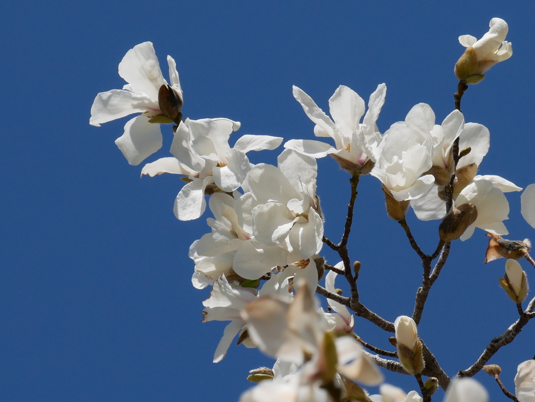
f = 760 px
Q: Which one's further back, the flower bud located at (408, 344) or the white petal located at (118, 105)?
A: The white petal
Q: Compared to 0.037m, is the brown bud casing located at (457, 222) wider?
A: No
Q: Pick the larger object: the brown bud casing located at (457, 222) or the white magnolia flower located at (207, 161).
A: The white magnolia flower
Q: Width across the flower bud located at (408, 344), please.
A: 0.016m
